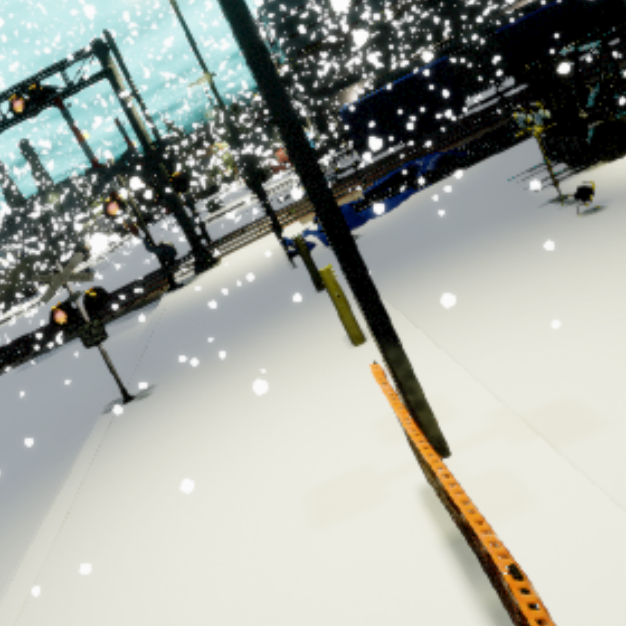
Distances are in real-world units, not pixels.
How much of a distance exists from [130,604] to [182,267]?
2383 cm

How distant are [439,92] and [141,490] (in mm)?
20316

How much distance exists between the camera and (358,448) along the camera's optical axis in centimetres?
712

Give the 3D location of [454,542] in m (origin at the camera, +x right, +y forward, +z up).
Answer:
(0.92, 5.15, -1.57)

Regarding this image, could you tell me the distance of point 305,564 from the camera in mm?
5608

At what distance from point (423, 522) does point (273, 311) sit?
9.14 m

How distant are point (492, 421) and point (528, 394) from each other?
0.73 meters

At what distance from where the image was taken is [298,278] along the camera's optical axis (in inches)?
652

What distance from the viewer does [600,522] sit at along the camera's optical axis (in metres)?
4.82

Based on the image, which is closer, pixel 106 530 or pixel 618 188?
pixel 106 530

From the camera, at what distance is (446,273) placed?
40.2ft

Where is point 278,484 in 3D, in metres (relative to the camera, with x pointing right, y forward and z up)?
(-0.39, 7.09, -1.68)

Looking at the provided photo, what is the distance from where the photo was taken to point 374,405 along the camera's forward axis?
7944 millimetres

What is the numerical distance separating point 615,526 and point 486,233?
938 cm

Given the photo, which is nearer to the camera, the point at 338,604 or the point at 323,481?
the point at 338,604

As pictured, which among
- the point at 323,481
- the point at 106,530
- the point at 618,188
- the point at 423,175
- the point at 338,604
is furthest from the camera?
the point at 423,175

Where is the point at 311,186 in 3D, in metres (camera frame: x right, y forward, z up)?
(-0.05, 5.70, 1.00)

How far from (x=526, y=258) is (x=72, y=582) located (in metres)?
7.78

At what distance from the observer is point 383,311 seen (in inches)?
235

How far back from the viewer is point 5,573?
840 centimetres

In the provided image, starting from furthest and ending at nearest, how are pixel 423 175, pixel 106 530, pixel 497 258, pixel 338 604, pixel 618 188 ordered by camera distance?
1. pixel 423 175
2. pixel 618 188
3. pixel 497 258
4. pixel 106 530
5. pixel 338 604

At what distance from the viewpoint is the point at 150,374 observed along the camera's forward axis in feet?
45.7

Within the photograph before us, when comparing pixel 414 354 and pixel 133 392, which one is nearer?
pixel 414 354
